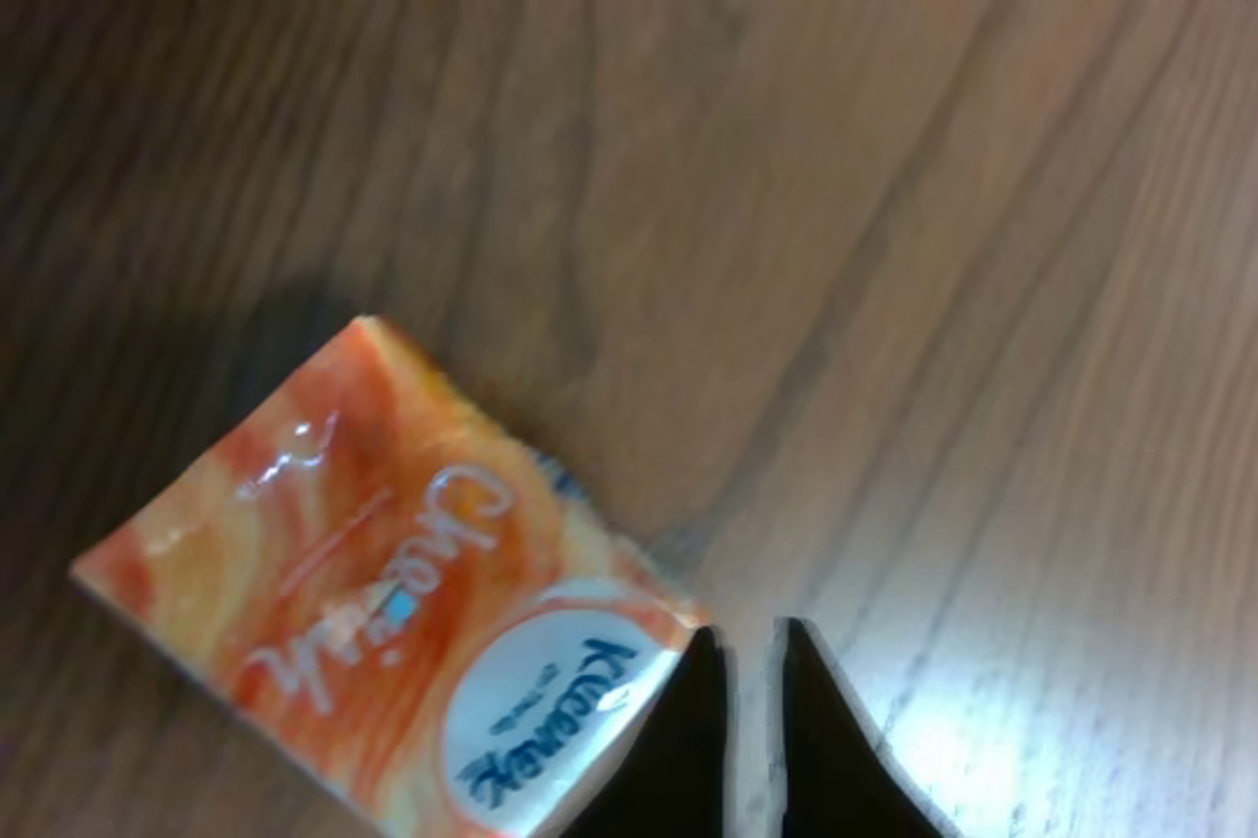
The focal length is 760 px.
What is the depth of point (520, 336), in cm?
14.3
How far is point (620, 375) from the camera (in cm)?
14.6
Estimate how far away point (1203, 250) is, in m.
0.178
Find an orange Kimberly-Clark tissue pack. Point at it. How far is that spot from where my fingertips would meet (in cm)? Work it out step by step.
Where the fingertips would meet: pixel (737, 693), depth ≈ 9.5 cm
Orange Kimberly-Clark tissue pack: pixel (376, 571), depth ≈ 10.6 cm
Ahead = object depth − fingertip depth = 10.6 − 9.5 = 1.1 cm
Right of the fingertips ≈ -5.1 cm
Down from the fingertips ≈ -1.3 cm
Straight-line distance = √(ahead² + right² + down²) = √(1.1² + (-5.1)² + (-1.3)²) = 5.4 cm
